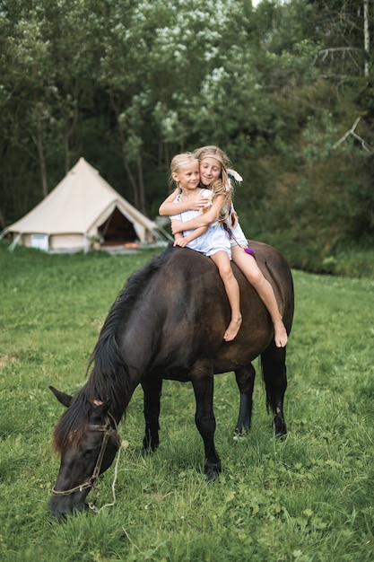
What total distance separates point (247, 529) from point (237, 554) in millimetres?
241

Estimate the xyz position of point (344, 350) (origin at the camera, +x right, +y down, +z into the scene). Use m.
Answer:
(2.06, 0.91, 6.48)

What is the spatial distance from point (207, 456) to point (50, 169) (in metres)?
24.0

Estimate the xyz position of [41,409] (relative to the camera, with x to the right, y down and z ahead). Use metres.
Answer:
(-1.35, 1.20, 4.61)

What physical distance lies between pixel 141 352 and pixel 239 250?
47.6 inches

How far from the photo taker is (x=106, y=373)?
287 cm

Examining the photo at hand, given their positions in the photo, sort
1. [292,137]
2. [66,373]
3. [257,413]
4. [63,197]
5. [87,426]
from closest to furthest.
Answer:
[87,426]
[257,413]
[66,373]
[63,197]
[292,137]

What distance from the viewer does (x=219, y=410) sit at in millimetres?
4762

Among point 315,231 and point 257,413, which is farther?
point 315,231

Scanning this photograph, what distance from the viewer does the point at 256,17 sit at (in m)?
24.9

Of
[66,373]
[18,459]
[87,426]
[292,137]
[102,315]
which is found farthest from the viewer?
[292,137]

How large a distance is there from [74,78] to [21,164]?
5224 mm

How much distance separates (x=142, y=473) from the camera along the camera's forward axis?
11.3 ft

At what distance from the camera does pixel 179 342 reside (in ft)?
10.6

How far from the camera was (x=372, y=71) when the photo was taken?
14.1 meters

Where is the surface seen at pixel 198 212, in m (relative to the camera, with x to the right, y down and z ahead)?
(0.09, -0.50, 3.64)

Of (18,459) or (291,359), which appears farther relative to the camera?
(291,359)

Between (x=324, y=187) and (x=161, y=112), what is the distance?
773 cm

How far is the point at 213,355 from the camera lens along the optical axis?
350 centimetres

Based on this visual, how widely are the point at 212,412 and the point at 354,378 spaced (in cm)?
244

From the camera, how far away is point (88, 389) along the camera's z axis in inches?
112

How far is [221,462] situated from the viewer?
359 centimetres
